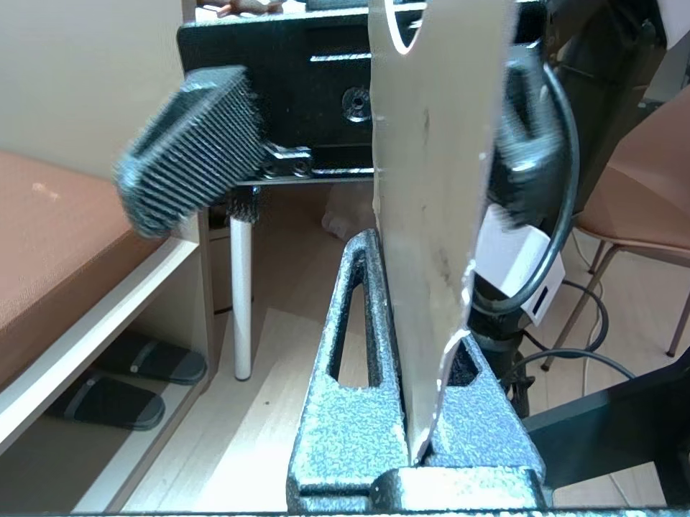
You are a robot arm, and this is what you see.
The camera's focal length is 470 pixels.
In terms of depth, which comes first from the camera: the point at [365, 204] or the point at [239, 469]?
the point at [239, 469]
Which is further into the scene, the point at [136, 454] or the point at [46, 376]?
the point at [136, 454]
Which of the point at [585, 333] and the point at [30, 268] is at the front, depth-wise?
the point at [30, 268]
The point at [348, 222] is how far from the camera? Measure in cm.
167.6 centimeters
